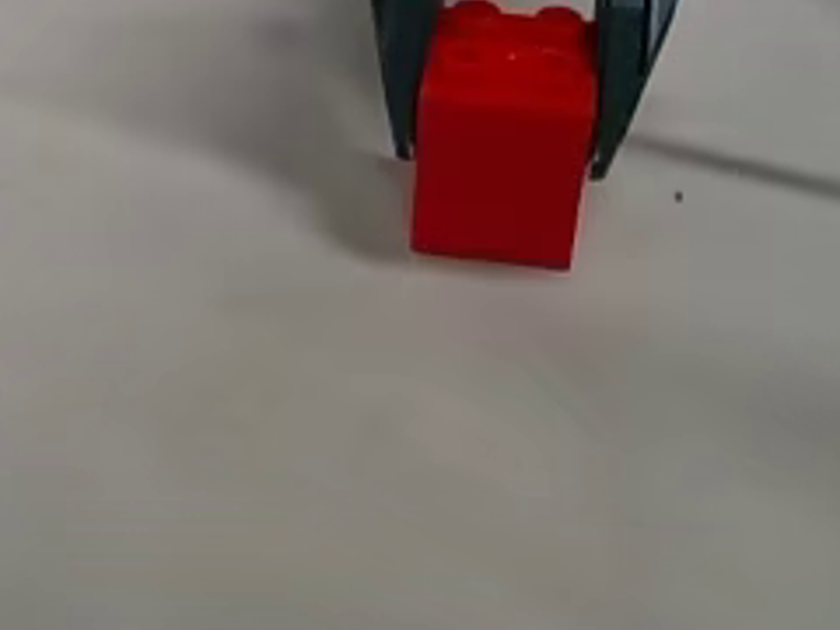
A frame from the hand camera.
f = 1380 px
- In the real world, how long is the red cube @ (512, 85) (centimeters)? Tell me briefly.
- Taking its longest dimension, the red cube @ (512, 85) measures about 4.6cm.
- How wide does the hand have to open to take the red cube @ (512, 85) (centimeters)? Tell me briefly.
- Side to side, the width of the red cube @ (512, 85) is about 3.1cm.
